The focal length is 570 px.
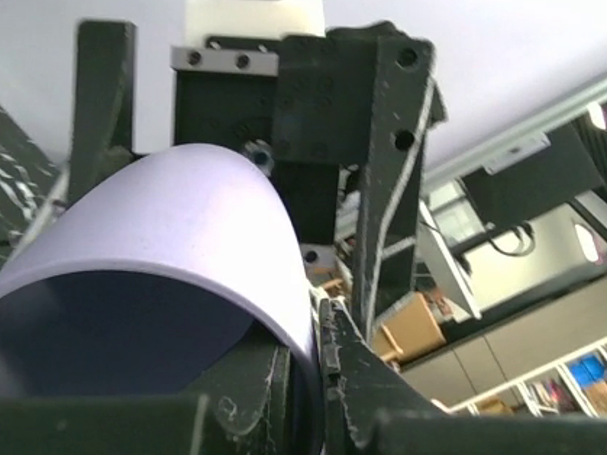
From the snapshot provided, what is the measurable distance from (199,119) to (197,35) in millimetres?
36

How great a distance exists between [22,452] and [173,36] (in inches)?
29.64

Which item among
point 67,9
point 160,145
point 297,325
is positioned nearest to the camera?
point 297,325

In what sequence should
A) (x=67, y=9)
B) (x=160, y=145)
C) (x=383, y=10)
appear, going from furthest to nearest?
(x=160, y=145), (x=383, y=10), (x=67, y=9)

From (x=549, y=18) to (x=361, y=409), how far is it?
84.1cm

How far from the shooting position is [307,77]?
22.8 centimetres

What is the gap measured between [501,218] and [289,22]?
2.851 feet

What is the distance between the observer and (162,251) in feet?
0.325

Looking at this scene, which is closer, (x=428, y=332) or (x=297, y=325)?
(x=297, y=325)

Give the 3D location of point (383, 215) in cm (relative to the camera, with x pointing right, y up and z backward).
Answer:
(2.6, 0.4, -18.3)

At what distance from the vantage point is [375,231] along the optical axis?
0.179 m

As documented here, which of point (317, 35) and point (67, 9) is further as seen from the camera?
point (67, 9)

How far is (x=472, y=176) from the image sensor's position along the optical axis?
102.6cm

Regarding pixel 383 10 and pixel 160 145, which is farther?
pixel 160 145

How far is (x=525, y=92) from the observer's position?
833 mm

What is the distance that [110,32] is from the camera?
218mm

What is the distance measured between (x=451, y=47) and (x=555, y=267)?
4.864 metres

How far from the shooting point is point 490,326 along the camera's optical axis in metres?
5.135

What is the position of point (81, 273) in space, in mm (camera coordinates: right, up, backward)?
(-57, -12, -147)

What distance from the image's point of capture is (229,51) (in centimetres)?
23.6

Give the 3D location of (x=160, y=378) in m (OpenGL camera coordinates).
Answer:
(-0.040, -0.042, -0.156)

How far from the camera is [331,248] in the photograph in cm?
24.9

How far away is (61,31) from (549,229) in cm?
515.9
